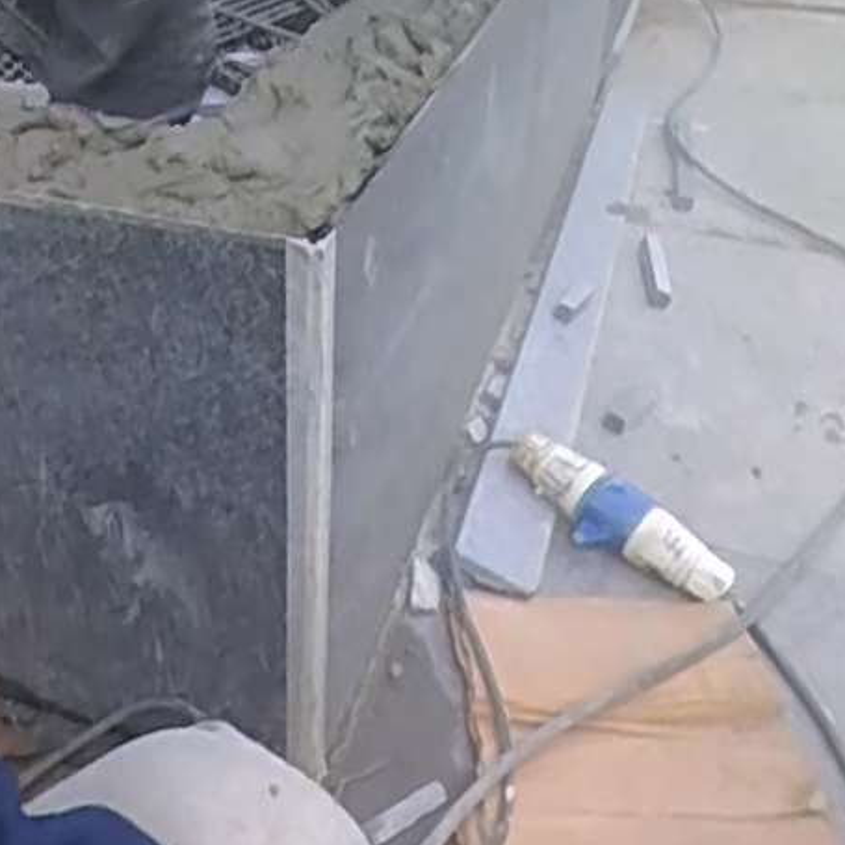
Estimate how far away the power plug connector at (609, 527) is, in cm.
93.1
